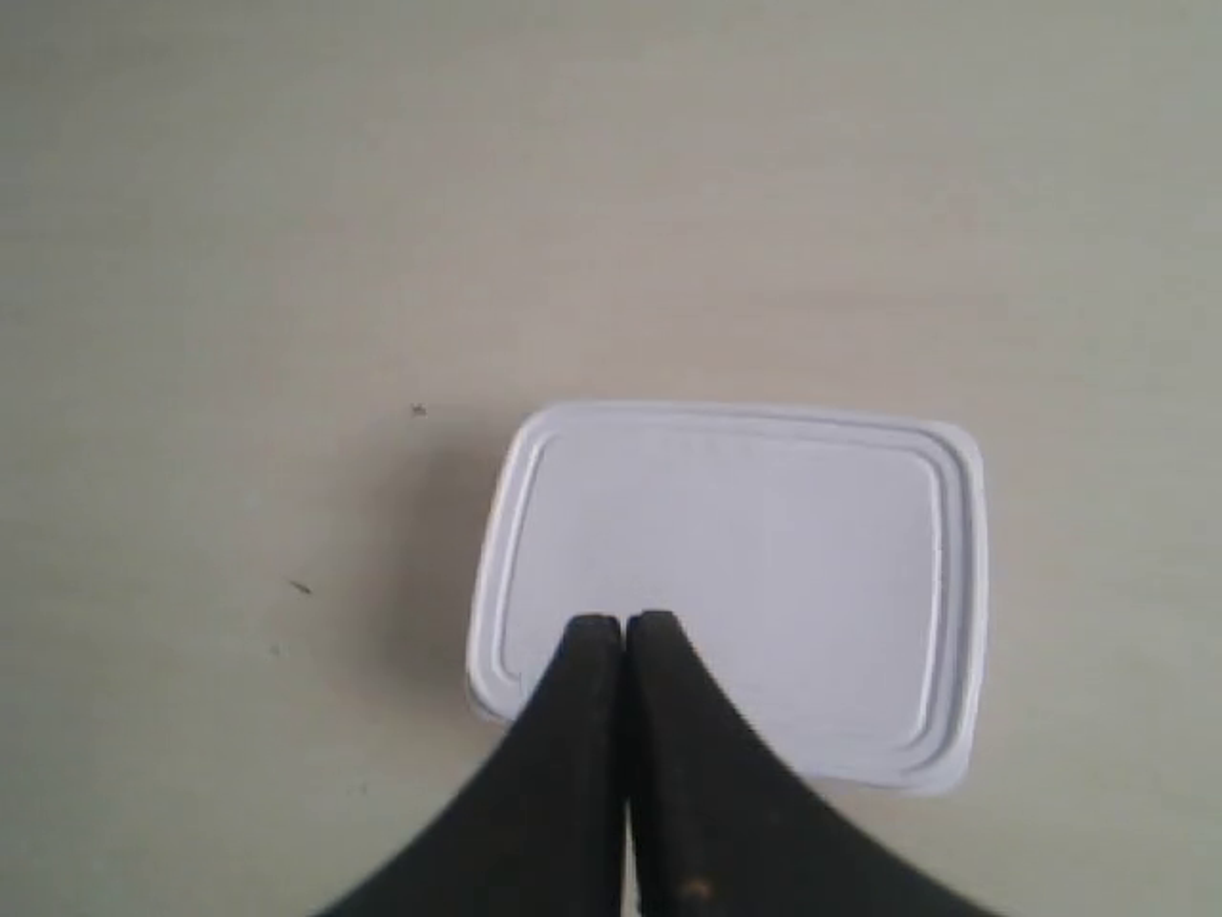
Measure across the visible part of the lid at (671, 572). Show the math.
True size ≈ 18.7 cm
Opposite edges: (484, 548), (986, 614)
Size in the image = sqrt((986 - 484)^2 + (614 - 548)^2) = 506 px
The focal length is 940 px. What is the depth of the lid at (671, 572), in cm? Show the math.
Distance = focal length * true size / size in the image = 940 * 18.7 / 506 = 34.7 cm
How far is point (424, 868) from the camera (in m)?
0.067
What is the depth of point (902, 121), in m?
0.479
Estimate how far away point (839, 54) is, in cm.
50.7
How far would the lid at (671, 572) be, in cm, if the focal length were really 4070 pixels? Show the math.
Distance = focal length * true size / size in the image = 4070 * 18.7 / 506 = 150.4 cm
